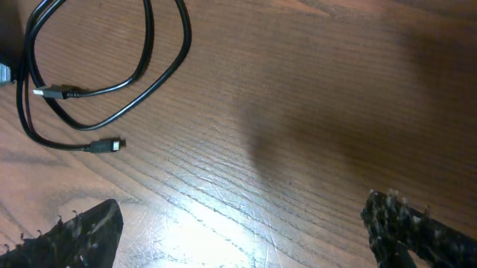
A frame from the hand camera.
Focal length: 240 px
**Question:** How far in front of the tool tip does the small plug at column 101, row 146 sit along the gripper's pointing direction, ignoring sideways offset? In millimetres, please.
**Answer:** 107

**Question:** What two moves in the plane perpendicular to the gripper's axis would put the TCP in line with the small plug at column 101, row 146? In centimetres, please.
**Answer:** left: 11.4 and down: 2.3

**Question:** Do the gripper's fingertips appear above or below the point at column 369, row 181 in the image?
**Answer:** below

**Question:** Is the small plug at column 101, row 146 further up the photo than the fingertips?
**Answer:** yes

